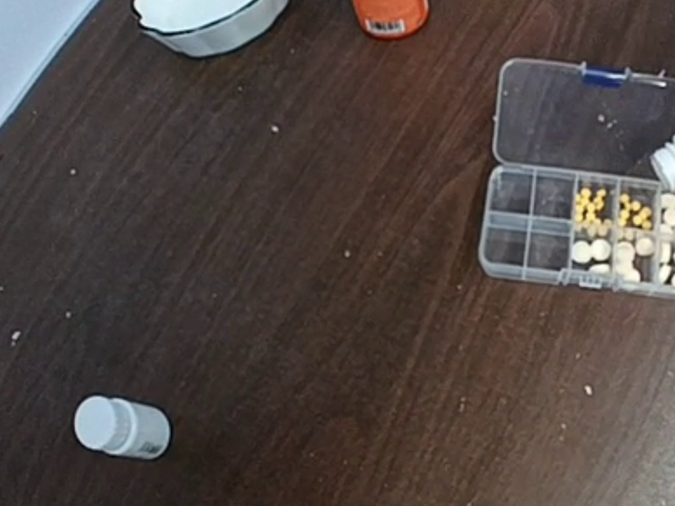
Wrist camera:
sensor-to-spot at (119,91) distance (centimetres): 47.0
the spot at (627,120) z-depth (centimetres): 33.3
the spot at (402,496) z-depth (centimetres): 29.5
the spot at (183,421) → the spot at (627,120) length (centimetres): 33.6
the spot at (261,277) range from camera (centimetres): 36.6
deeper of the spot at (183,421) and the spot at (167,159): spot at (167,159)
real distance the spot at (402,496) to the spot at (119,91) (centimetres): 39.0
depth reading for the spot at (286,385) (centimetres): 33.6
